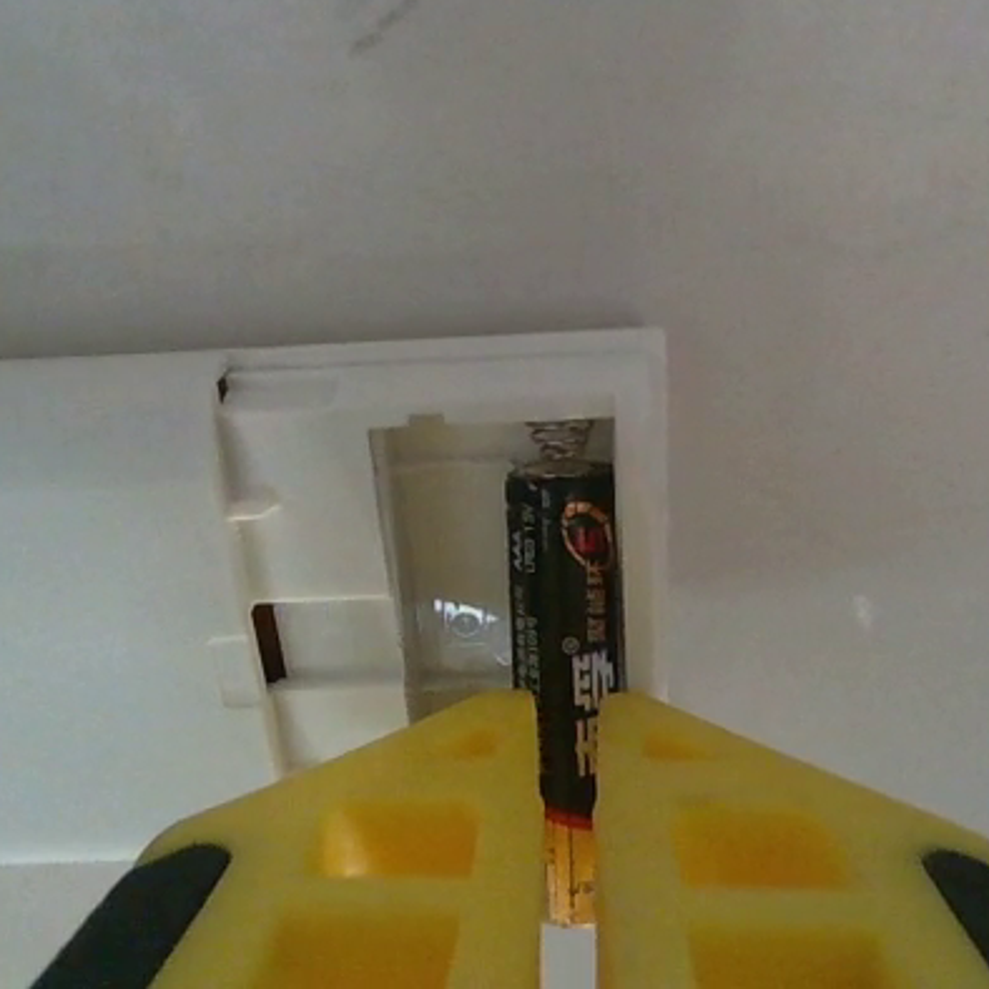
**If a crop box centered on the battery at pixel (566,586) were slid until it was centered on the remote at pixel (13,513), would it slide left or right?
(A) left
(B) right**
(A)

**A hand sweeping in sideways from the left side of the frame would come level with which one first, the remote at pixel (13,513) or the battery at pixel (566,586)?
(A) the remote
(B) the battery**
(A)

